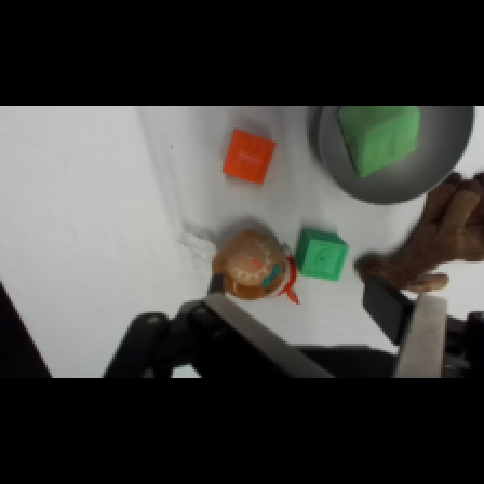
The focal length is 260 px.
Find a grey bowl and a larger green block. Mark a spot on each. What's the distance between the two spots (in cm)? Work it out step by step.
Grey bowl: at (335, 163), depth ≈ 37.1 cm
Larger green block: at (379, 139), depth ≈ 32.7 cm
Gap across the image ≈ 4.2 cm
Depth gap = 37.1 - 32.7 = 4.4 cm
Straight-line distance = √(gap across the image² + depth gap²) = √(4.2² + 4.4²) = 6.1 cm
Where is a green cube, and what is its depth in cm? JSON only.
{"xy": [323, 256], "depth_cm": 37.3}
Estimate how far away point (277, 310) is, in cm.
46.1
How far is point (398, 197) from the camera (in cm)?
34.2
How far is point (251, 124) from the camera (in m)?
0.366
